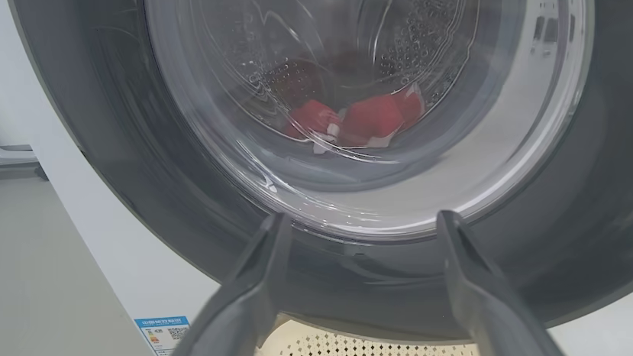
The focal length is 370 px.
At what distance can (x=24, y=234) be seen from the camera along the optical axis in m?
0.65

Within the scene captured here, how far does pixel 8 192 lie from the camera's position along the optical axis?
73.3 cm

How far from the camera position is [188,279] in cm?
45.7

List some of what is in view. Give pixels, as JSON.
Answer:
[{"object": "clothes", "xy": [365, 118]}]

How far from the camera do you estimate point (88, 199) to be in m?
0.38
